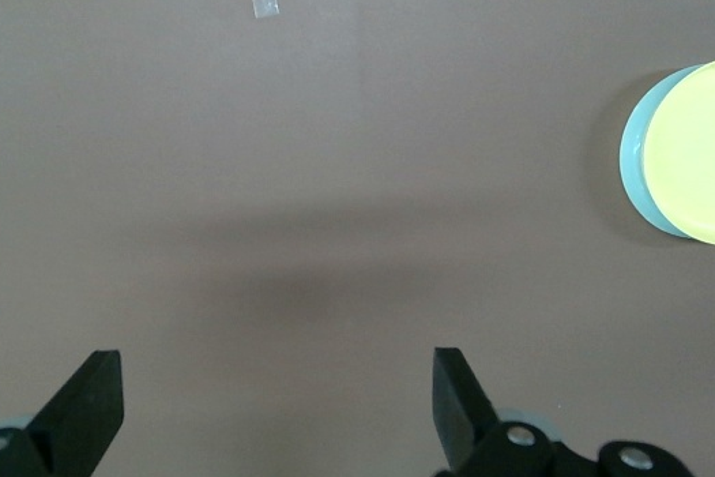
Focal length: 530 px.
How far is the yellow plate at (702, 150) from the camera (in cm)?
52.4
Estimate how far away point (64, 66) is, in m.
0.544
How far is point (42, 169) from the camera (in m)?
0.559
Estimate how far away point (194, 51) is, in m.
0.539
